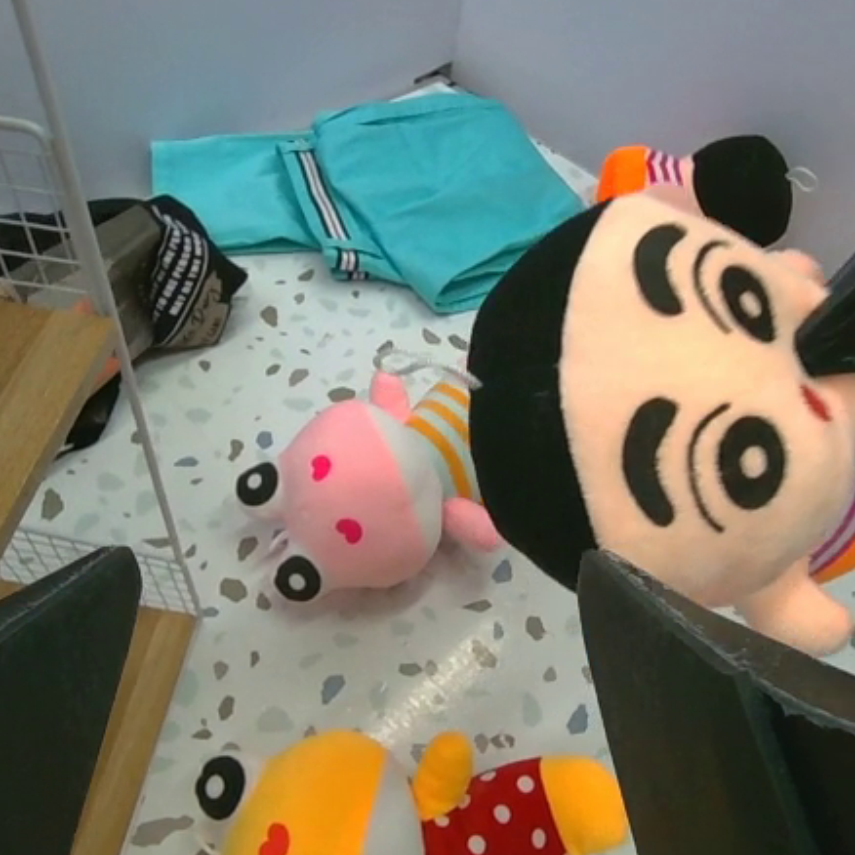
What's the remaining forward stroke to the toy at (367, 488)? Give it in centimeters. 18.8cm
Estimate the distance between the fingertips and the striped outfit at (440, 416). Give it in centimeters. 34.4cm
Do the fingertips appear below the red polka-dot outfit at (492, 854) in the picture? no
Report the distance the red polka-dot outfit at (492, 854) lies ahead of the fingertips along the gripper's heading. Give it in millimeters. 6mm
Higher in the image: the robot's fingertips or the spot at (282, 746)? the robot's fingertips
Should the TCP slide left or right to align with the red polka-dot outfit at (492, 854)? right
